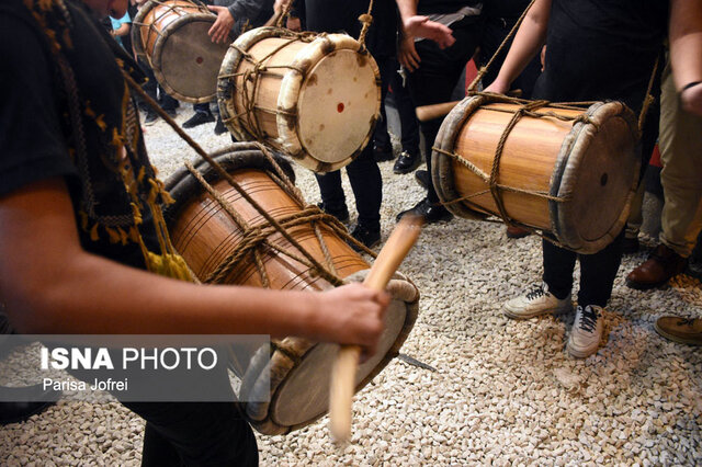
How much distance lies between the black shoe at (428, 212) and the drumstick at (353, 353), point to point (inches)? 66.2 in.
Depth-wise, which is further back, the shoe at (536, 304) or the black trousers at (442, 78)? The black trousers.
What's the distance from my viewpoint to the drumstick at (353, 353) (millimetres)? 869 mm.
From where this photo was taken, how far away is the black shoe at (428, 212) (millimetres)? 2497 mm.
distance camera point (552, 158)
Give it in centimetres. 140.7 cm.
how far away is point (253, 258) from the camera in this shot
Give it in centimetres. 121.3 cm.
